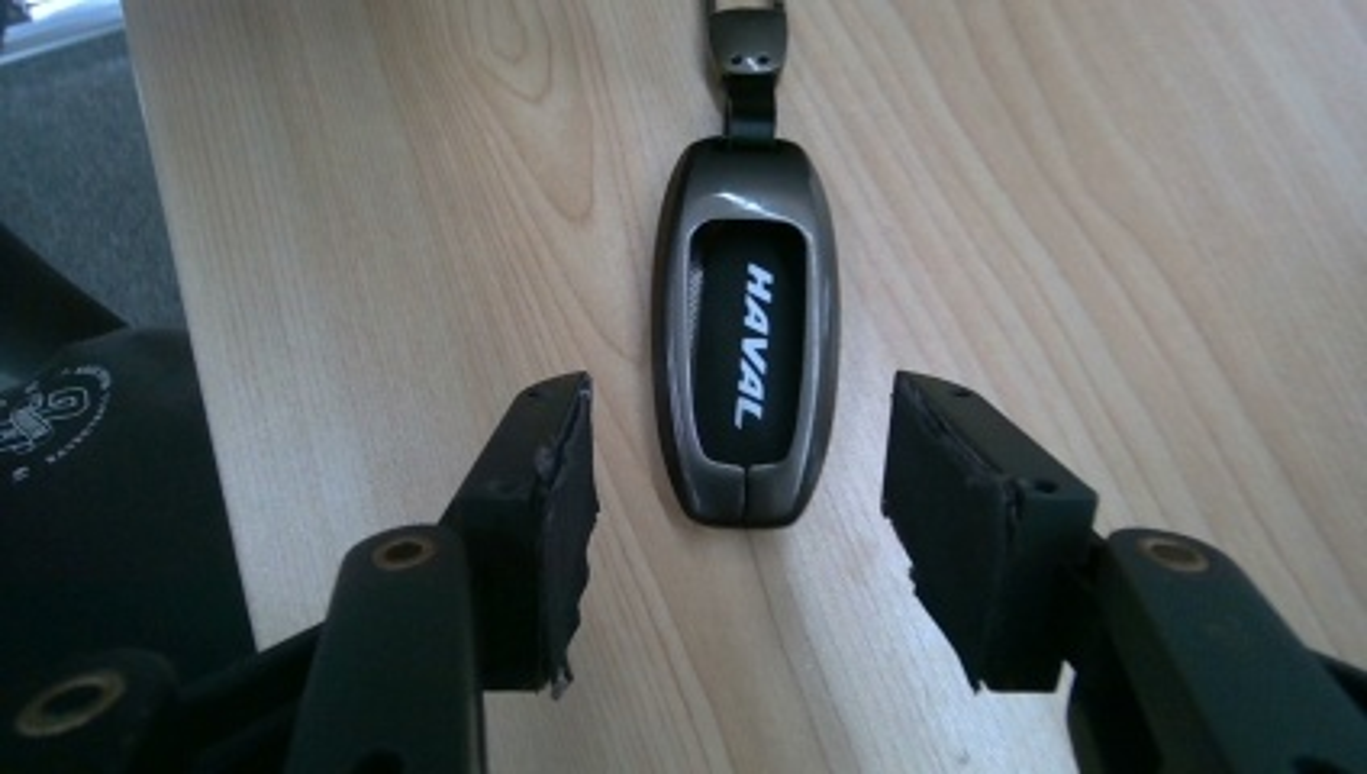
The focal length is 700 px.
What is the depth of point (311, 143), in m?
0.18
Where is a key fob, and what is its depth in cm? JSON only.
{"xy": [746, 282], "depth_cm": 15.8}
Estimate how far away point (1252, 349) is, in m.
0.17
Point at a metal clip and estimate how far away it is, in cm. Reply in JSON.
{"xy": [736, 59], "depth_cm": 17.5}
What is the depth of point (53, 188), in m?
0.90
